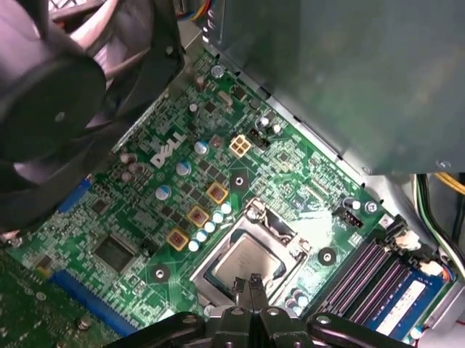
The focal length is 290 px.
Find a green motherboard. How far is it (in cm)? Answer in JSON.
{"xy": [212, 150], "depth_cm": 18.1}
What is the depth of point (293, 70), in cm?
14.7
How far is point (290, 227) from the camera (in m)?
0.183
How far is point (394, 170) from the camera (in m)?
0.158
